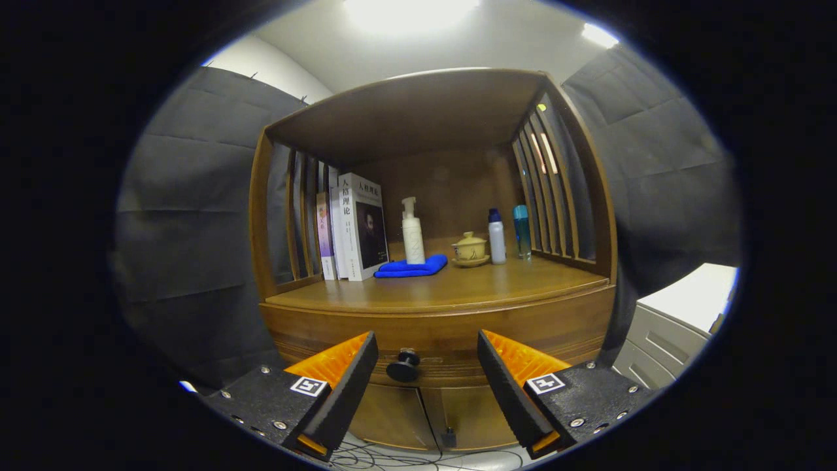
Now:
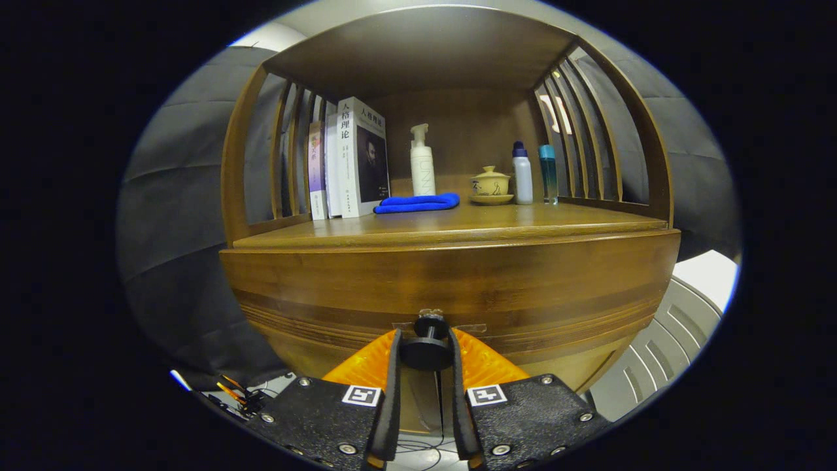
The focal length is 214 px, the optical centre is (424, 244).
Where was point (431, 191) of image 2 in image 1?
[420, 257]
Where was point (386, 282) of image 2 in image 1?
[379, 337]
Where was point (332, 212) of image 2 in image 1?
[340, 275]
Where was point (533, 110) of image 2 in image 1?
[510, 164]
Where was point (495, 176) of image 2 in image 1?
[472, 243]
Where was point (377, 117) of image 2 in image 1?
[373, 187]
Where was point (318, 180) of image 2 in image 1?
[327, 248]
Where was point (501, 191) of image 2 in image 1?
[478, 255]
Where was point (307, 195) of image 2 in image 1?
[319, 259]
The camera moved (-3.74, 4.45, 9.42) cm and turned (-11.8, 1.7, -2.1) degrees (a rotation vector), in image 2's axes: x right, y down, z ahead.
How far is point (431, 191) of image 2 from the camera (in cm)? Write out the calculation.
Same point in image 1: (420, 257)
Lens distortion: too large to triangulate
Depth by eye ≈ 40.3 cm
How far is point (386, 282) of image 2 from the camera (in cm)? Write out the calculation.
Same point in image 1: (379, 337)
Lens distortion: too large to triangulate
Depth by eye ≈ 16.3 cm
